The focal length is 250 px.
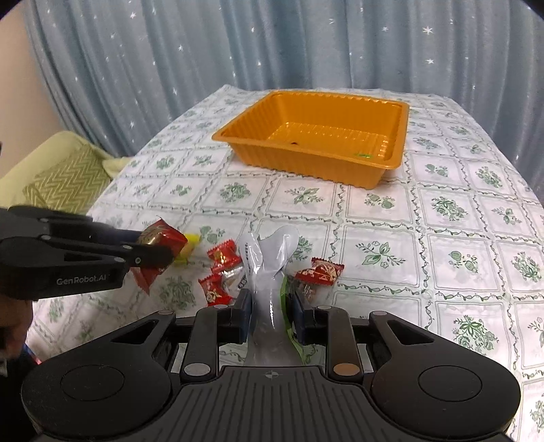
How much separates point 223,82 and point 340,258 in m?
0.81

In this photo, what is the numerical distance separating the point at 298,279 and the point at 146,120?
3.762 ft

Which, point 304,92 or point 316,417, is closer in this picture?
point 316,417

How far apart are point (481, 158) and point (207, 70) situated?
0.88m

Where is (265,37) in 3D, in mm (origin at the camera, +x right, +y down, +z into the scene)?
(-19, -638, 640)

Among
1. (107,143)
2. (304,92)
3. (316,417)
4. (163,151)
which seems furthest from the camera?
(107,143)

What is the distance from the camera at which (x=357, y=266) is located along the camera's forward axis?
24.5cm

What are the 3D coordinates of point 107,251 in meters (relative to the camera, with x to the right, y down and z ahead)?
(-0.104, 0.011, 0.138)

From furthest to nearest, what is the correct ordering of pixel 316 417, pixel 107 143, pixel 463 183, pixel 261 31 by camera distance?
1. pixel 107 143
2. pixel 261 31
3. pixel 463 183
4. pixel 316 417

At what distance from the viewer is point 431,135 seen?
397 mm

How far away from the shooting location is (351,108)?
0.41 metres

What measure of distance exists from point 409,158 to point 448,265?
20.8 centimetres

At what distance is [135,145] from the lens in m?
1.10

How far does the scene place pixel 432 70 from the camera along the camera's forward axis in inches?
20.88

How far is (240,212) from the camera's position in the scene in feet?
1.09

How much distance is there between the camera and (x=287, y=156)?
1.110 ft

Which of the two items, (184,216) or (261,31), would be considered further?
(261,31)

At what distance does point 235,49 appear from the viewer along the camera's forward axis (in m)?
0.68

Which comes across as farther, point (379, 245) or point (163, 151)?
point (163, 151)

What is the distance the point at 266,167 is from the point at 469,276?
12.66 inches

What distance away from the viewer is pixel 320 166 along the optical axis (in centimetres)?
32.5

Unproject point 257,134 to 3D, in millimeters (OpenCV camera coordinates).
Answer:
(-24, -181, 435)

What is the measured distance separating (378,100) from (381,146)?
0.279ft
